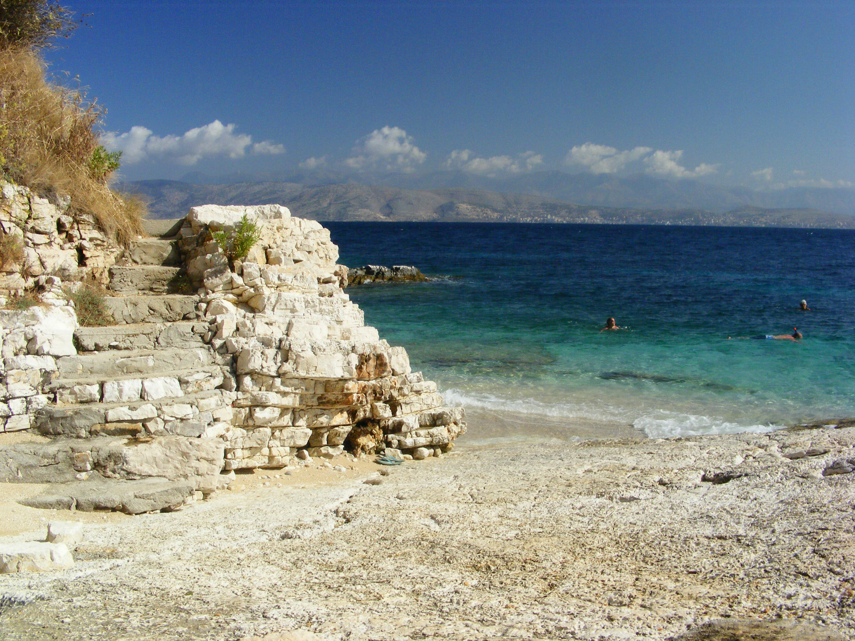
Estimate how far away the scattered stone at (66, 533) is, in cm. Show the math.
Edge pixels: (46, 535), (82, 535)
True size ≈ 30.8 cm
Size in the image = 82 − 46 = 36 px
Focal length ≈ 560 px
Depth = focal length × true size ÷ size in the image = 560 × 30.8 ÷ 36 = 479.1 cm
